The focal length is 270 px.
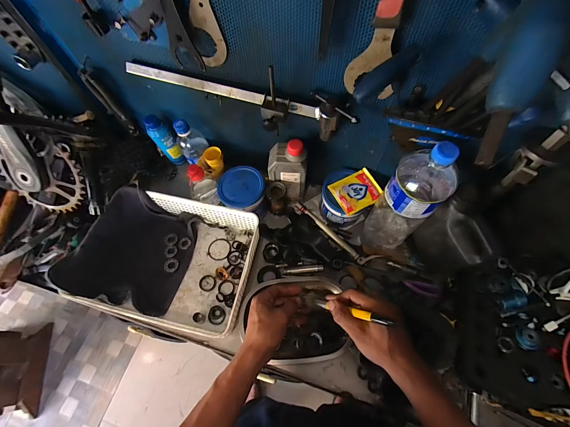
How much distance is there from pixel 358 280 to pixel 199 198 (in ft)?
1.26

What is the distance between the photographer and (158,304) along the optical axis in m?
0.55

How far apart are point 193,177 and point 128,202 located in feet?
0.63

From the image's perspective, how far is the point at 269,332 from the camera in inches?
16.55

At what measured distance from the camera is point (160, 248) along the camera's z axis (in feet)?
2.01

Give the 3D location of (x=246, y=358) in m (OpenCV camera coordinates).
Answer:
(-0.055, 0.211, 0.397)

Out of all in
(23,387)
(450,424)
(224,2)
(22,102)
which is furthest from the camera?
(23,387)

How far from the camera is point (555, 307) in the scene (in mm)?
493

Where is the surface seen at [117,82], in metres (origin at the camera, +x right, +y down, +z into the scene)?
(-0.355, -0.279, 0.580)

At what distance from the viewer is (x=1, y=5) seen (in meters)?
0.48

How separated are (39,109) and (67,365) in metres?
1.21

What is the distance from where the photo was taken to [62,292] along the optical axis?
48.7cm

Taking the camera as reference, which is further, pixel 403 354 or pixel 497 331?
pixel 497 331

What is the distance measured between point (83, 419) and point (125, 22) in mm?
1555

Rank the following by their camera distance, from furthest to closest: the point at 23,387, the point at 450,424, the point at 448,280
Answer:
1. the point at 23,387
2. the point at 448,280
3. the point at 450,424

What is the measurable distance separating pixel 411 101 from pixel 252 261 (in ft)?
1.39

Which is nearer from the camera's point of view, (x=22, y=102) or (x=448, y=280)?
(x=448, y=280)

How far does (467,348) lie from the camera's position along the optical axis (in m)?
0.47

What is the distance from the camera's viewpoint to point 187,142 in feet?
2.03

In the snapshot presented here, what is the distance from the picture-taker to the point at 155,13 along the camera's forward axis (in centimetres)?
40.0

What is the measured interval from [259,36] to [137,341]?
1447mm

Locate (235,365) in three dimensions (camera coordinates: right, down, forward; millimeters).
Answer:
(-71, 218, 391)

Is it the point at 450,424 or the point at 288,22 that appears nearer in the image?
the point at 450,424
